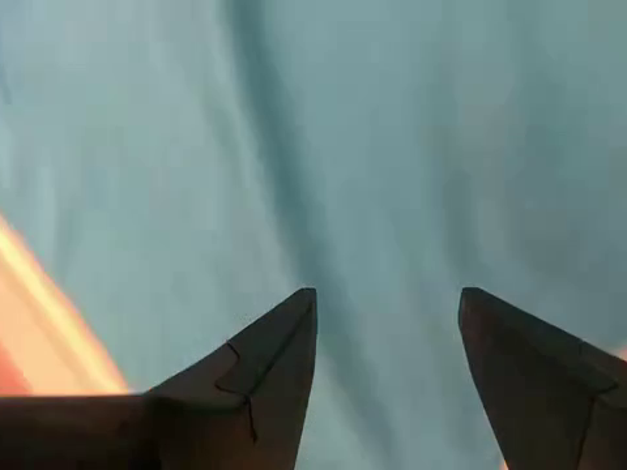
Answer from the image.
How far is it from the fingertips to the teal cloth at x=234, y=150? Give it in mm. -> 97
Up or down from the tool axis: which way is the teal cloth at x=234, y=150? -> up
